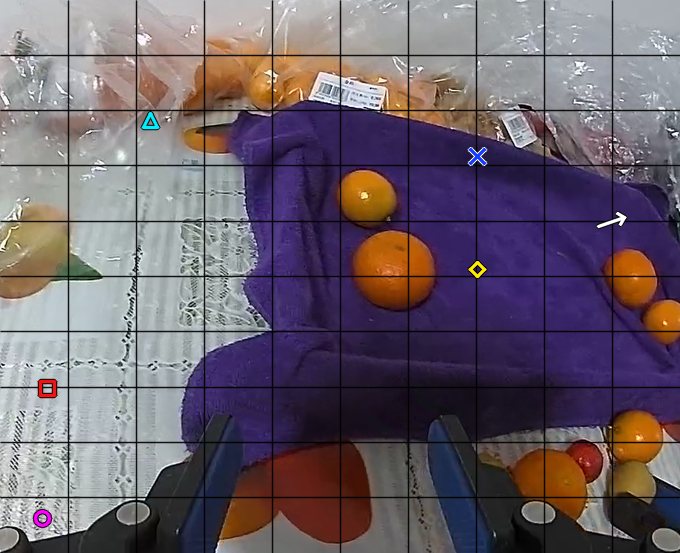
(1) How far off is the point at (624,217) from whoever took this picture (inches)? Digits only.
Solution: 14.0
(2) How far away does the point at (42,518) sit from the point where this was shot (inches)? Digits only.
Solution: 5.1
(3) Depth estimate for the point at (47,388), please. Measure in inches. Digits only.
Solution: 6.6
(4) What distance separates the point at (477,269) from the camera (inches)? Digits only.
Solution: 10.8
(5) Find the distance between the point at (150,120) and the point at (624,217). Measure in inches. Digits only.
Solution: 15.5
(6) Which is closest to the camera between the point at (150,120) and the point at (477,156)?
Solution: point at (150,120)
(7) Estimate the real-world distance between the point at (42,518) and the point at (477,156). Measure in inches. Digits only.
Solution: 13.8
